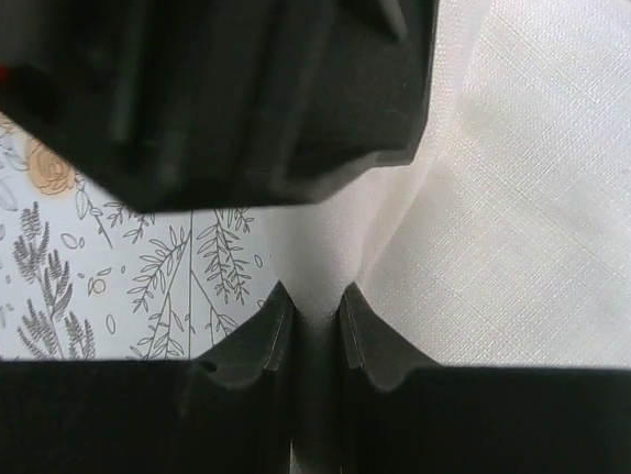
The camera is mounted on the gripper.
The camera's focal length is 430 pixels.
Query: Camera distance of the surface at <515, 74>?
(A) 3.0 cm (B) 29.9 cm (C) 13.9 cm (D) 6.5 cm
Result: C
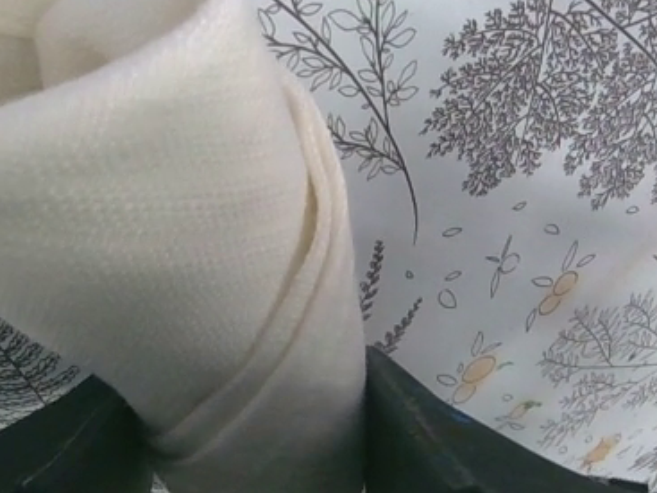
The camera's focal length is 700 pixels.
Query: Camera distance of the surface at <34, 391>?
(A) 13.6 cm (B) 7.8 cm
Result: A
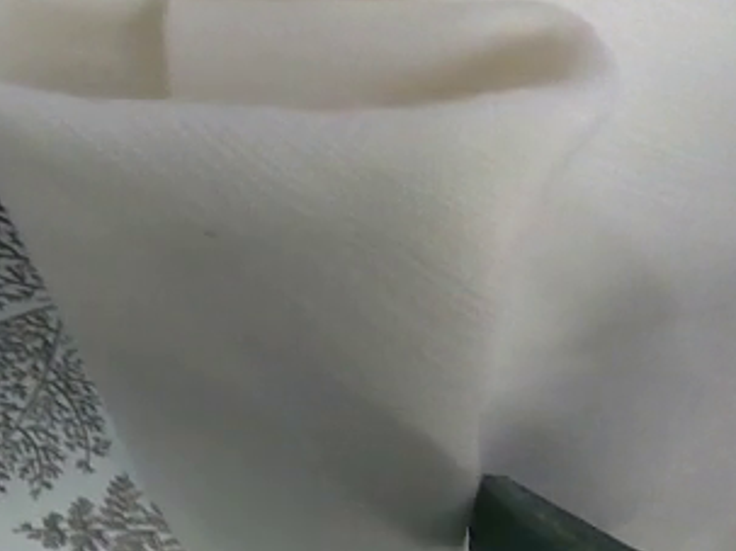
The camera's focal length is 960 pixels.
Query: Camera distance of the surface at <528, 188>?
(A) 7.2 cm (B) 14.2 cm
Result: B
